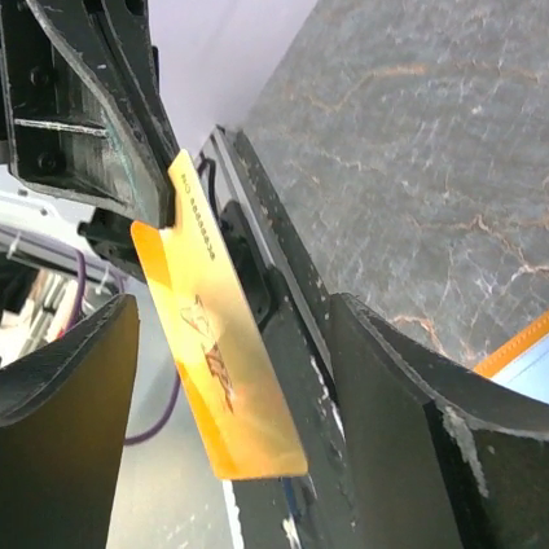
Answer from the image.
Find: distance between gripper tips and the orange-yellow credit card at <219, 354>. 1.4 cm
